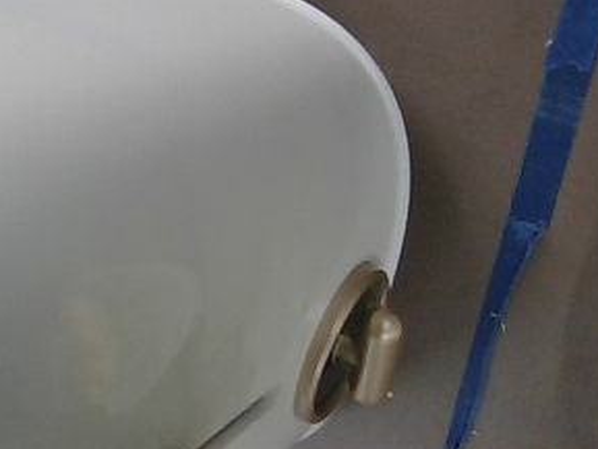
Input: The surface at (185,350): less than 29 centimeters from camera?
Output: Yes.
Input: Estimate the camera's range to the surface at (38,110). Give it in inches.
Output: 5.8
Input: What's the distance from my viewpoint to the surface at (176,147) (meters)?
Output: 0.164
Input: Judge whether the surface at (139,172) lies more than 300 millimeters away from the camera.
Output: No.
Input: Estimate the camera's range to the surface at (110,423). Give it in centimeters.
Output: 14.8
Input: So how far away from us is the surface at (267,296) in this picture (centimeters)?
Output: 18.3
